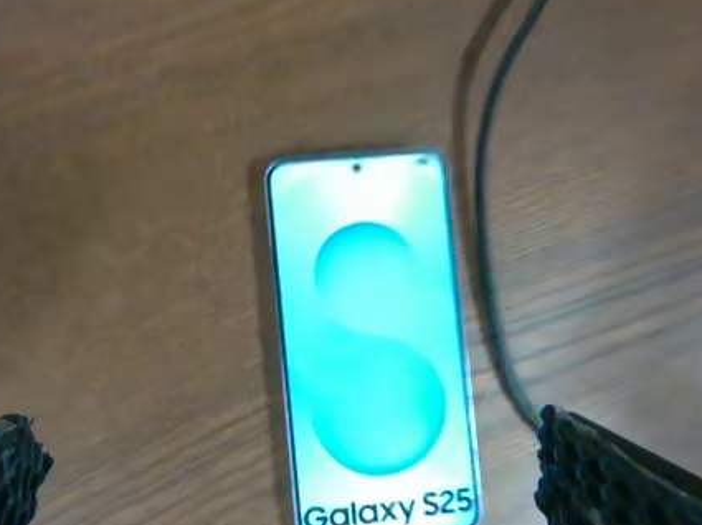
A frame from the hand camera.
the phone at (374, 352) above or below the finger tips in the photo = above
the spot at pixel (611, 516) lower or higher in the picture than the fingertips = lower
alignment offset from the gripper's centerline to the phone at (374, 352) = right by 31 millimetres / down by 53 millimetres
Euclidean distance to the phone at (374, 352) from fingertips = 115 millimetres
